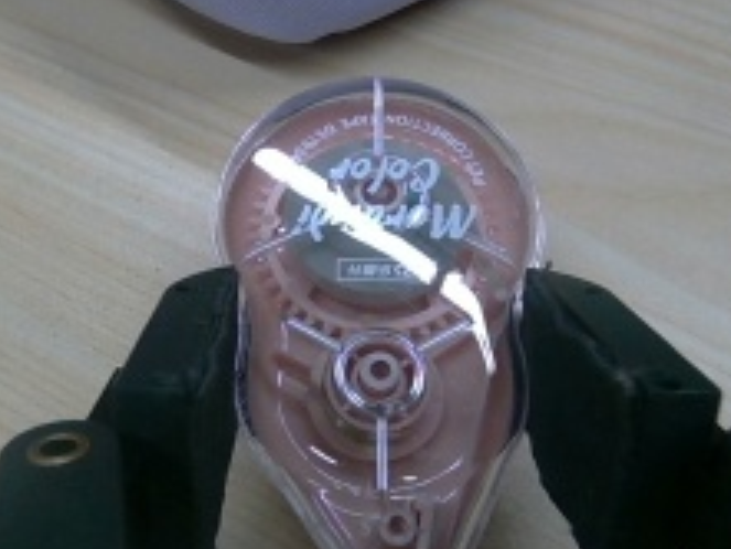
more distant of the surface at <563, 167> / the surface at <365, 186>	the surface at <563, 167>
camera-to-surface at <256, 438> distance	3 in
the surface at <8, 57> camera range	6 in
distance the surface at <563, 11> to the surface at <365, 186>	4 in
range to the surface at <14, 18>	7 in
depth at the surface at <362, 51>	7 in
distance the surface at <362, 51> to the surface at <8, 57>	3 in
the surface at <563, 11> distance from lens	7 in
